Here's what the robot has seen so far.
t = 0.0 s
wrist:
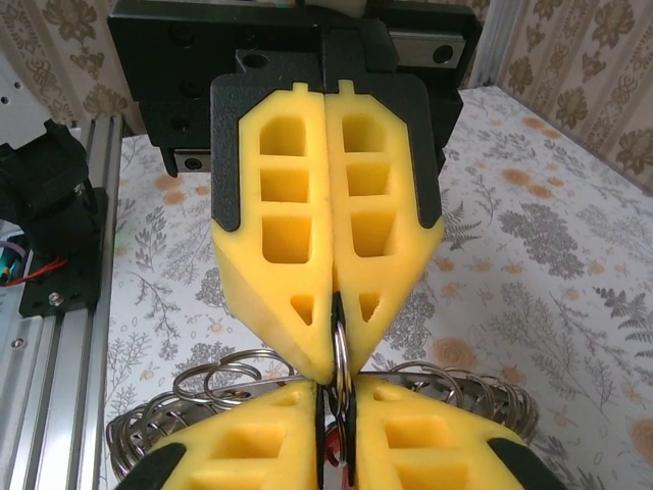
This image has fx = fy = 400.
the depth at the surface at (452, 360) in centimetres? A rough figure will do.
37 centimeters
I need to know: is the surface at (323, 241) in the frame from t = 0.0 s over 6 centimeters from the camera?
yep
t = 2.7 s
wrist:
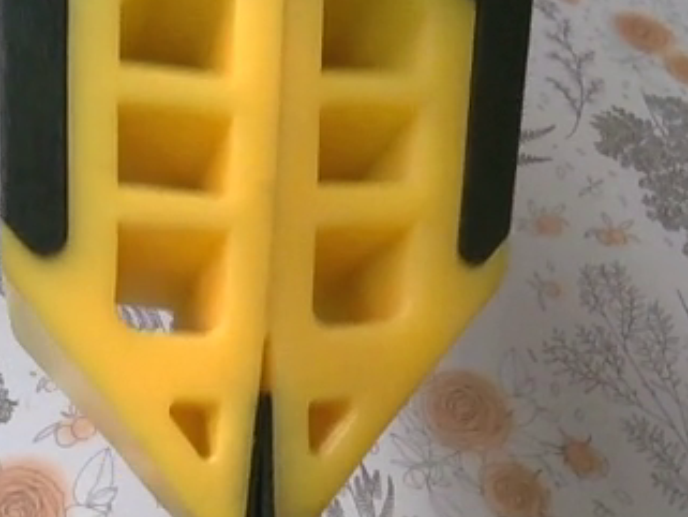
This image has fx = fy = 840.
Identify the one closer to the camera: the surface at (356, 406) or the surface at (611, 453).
the surface at (356, 406)
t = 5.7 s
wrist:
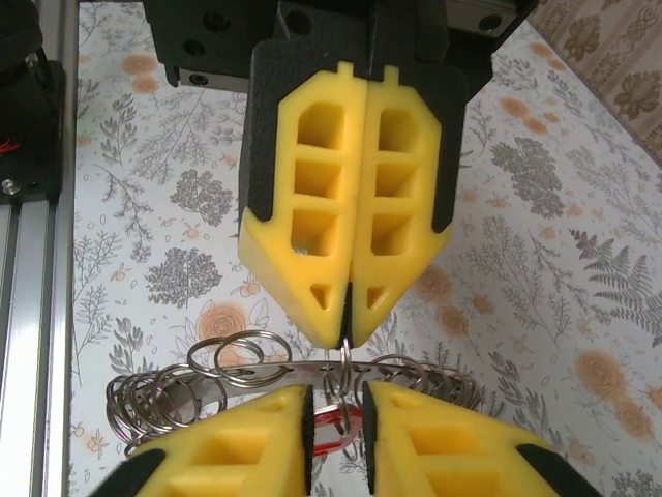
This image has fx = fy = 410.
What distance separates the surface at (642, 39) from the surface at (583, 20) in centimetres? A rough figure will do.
11 centimeters
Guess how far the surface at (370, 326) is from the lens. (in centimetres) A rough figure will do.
10 centimeters
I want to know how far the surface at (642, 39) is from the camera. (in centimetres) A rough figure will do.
57 centimeters
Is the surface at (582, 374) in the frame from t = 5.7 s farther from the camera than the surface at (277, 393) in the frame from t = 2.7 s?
yep
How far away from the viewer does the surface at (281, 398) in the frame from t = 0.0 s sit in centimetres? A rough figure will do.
8 centimeters
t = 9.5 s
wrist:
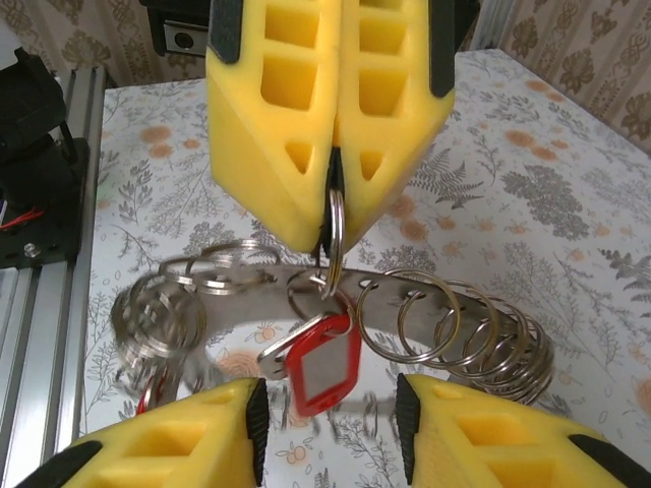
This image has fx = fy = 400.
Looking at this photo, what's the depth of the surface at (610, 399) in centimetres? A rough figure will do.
31 centimeters
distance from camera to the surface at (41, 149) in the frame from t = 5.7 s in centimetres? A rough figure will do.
39 centimeters
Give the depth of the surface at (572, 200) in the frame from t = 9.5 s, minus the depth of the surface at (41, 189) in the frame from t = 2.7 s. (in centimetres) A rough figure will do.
40 centimeters
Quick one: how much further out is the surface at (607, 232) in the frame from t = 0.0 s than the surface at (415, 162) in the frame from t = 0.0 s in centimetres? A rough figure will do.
40 centimeters
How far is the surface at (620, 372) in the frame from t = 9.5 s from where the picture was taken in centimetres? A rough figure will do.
33 centimeters
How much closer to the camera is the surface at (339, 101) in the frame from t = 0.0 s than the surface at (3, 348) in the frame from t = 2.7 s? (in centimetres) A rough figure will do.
25 centimeters
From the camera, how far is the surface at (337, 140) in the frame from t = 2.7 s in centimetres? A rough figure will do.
9 centimeters
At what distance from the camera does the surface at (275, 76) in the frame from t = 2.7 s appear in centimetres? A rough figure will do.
8 centimeters
